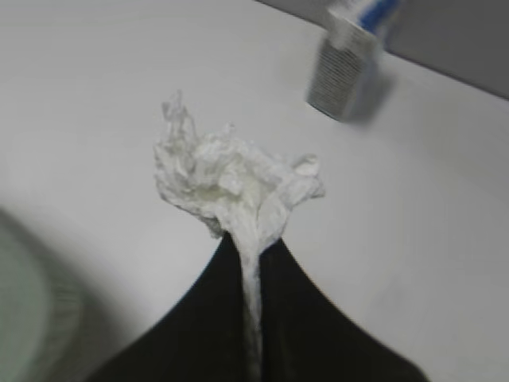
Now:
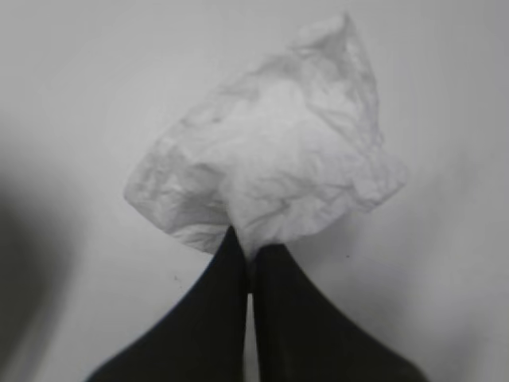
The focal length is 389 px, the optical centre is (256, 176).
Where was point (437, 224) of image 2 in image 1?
[363, 325]
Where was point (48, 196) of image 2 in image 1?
[155, 304]
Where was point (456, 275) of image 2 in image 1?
hidden
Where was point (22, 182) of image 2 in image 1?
[142, 296]
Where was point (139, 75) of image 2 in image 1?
[206, 240]
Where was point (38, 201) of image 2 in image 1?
[149, 307]
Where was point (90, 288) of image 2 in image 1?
hidden
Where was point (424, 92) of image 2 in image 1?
[351, 252]
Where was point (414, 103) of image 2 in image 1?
[347, 258]
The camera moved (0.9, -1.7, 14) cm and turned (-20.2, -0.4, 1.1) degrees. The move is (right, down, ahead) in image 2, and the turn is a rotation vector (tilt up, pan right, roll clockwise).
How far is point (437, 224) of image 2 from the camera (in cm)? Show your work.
Same point in image 1: (363, 325)
Lens distortion: small
Without the rotation = (363, 325) rotated by (20.2, 0.4, -1.1) degrees = (360, 179)
Parallax in x = 360 − 437 = -77 px
Pixels from centre = 360 − 256 = 104 px
Depth = (focal length × move right − pixels from centre × move ahead) / parallax = (389 × 0.9 − 104 × 14) / (-77) = (350.1 − 1456) / (-77) = -1105.9 / (-77) = 14.4 cm
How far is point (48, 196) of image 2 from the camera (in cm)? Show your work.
Same point in image 1: (155, 304)
Lens distortion: small
Without the rotation = (155, 304) rotated by (20.2, 0.4, -1.1) degrees = (164, 164)
Parallax in x = 164 − 48 = 116 px
Pixels from centre = 164 − 256 = -92 px
Depth = (focal length × move right − pixels from centre × move ahead) / parallax = (389 × 0.9 − (-92) × 14) / 116 = (350.1 − (-1288)) / 116 = 1638.1 / 116 = 14.1 cm
